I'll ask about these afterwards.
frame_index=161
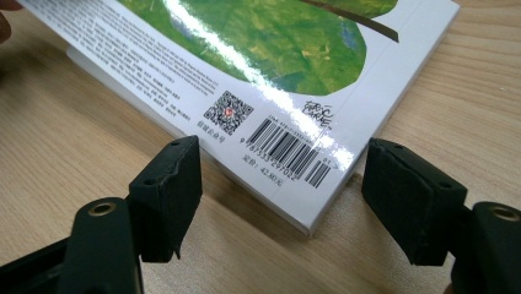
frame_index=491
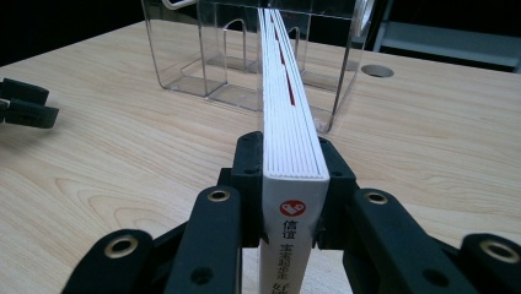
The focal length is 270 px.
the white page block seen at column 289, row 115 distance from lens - 0.094 m
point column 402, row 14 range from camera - 1.579 m
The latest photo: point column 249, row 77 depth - 0.401 m
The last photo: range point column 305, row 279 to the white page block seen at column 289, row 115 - 0.123 m
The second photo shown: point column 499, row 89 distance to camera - 0.374 m
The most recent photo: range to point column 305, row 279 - 0.169 m
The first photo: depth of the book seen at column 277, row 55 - 0.104 m
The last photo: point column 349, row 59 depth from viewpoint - 0.250 m
